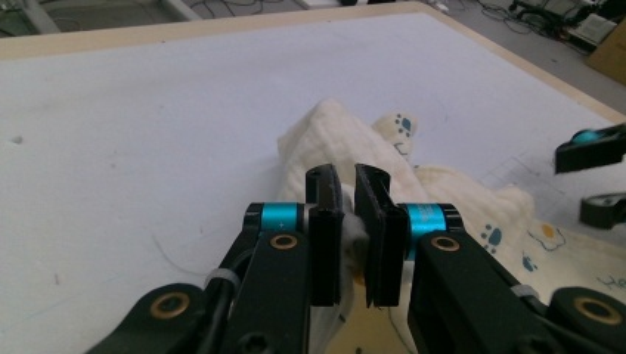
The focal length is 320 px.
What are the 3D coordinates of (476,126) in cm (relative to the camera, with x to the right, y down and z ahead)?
(15.5, -4.9, 30.4)

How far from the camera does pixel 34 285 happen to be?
142mm

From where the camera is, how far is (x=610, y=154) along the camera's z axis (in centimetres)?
22.0

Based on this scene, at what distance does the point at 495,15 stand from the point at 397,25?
306.7 cm

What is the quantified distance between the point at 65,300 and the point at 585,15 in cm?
386.5

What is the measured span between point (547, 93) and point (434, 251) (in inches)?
16.79

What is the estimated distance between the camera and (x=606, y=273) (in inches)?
8.37

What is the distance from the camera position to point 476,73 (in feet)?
1.262

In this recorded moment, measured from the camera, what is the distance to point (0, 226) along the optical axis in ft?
0.511

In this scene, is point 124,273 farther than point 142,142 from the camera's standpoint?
No

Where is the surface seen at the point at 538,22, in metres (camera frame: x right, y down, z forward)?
(2.031, -1.395, 2.871)

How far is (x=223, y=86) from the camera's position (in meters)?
0.267

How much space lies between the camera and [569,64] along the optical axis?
2360mm

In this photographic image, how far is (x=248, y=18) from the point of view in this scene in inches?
15.02

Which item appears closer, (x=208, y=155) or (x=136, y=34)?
(x=208, y=155)

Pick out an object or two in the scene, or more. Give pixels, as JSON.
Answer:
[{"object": "cloth", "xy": [331, 133]}]

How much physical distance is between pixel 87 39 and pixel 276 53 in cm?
16.9

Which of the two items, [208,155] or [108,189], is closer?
[108,189]
